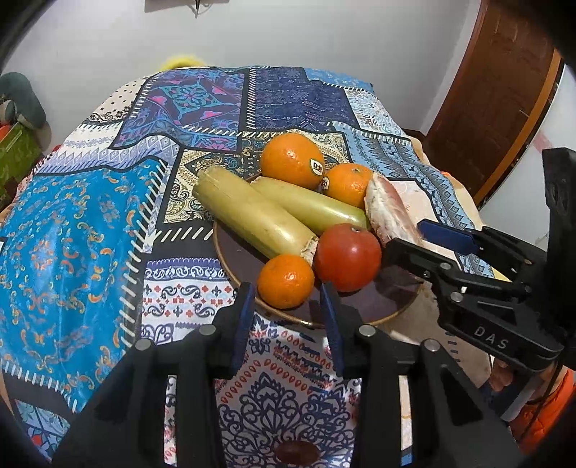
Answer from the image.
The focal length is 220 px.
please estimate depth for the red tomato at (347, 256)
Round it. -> 13 centimetres
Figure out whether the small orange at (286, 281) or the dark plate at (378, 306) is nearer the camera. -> the small orange
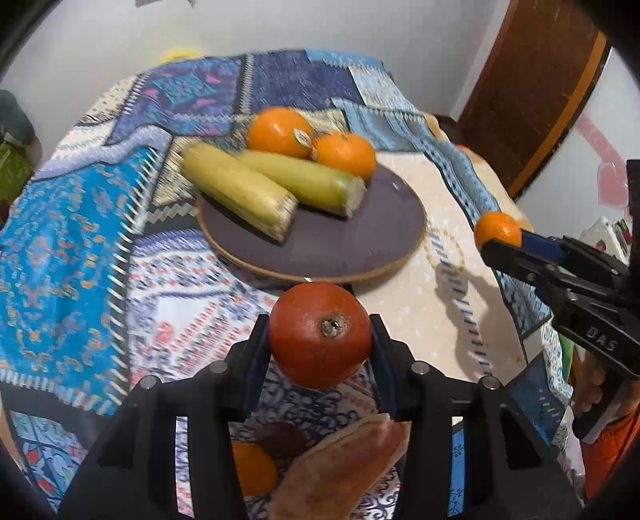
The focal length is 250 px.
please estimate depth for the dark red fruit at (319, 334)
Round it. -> 9 centimetres
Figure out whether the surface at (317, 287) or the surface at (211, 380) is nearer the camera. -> the surface at (211, 380)
